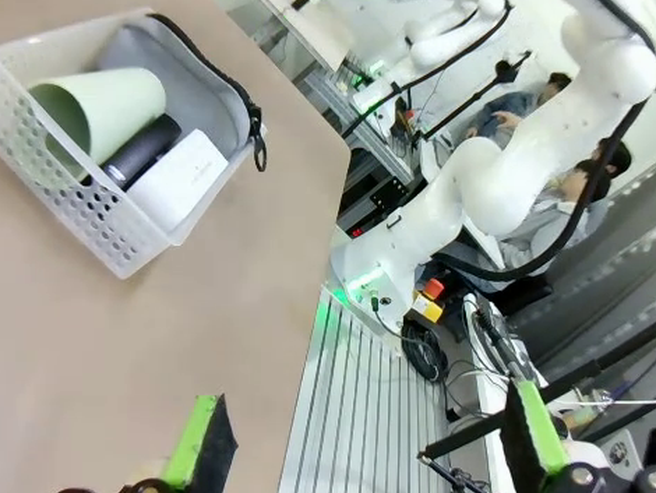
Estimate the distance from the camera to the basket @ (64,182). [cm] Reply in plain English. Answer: The z-distance from the camera to the basket @ (64,182) is 35.3cm.
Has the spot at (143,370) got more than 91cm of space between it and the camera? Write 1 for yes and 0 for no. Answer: 0
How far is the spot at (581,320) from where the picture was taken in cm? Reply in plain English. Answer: The camera is separated from the spot at (581,320) by 264.9cm.
